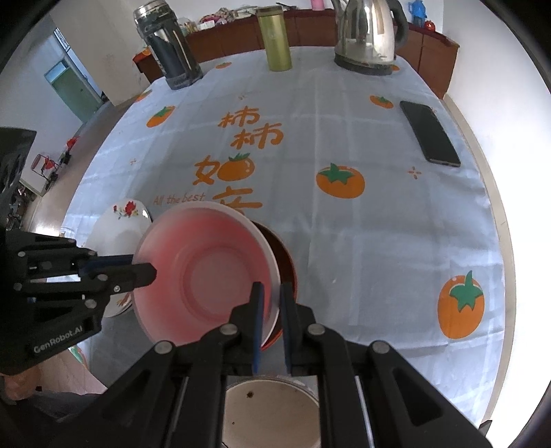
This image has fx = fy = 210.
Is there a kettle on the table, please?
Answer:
Yes, there is a shiny metal kettle at the far end of the table.
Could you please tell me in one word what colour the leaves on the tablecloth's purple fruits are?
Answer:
Green (the fruits are orange).
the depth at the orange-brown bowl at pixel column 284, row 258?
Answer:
About 6.7 inches from the camera.
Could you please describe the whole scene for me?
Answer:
A black robotic gripper is at a pink bowl above a table covered with a pale cloth printed with fruit and writing. Other bowls and dishes are nearby, and a flat black device lies on the right side of the table. At the far end stand a tumbler, a greenish cylinder and a metal kettle.
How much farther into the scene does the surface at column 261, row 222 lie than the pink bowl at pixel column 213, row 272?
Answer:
3.0 inches farther.
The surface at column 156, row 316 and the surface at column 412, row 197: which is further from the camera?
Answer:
The surface at column 412, row 197 is more distant.
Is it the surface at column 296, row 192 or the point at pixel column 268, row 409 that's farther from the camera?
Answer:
Probably the surface at column 296, row 192.
